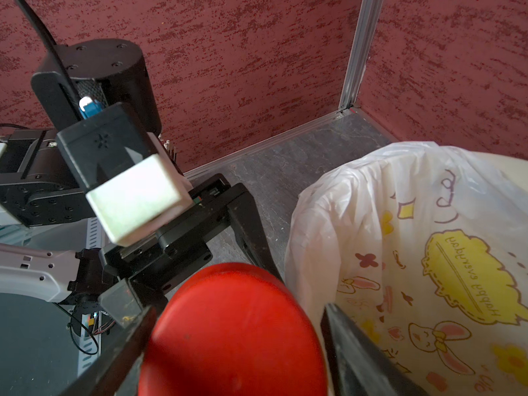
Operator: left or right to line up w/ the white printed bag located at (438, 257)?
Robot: Right
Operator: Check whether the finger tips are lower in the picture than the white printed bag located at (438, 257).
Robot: Yes
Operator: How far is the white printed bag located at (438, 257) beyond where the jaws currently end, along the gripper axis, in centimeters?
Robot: Around 12.7 cm
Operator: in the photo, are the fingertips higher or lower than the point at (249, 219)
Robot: Lower
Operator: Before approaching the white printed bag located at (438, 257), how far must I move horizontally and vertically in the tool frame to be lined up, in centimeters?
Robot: Right 21.9 cm; down 7.8 cm
